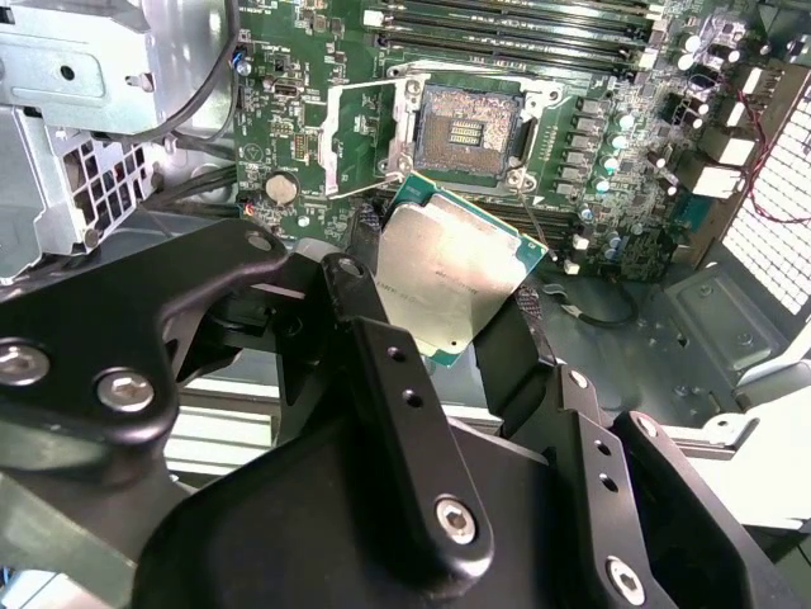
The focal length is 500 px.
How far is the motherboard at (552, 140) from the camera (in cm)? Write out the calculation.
Real size ~ 30.7 cm
Opposite edges: (236, 140), (755, 140)
Size in pixels = 755 - 236 = 519 px
Depth = focal length * real size / size in pixels = 500 * 30.7 / 519 = 29.6 cm
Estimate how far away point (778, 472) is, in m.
0.258
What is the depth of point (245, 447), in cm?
25.4
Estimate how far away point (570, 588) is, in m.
0.068
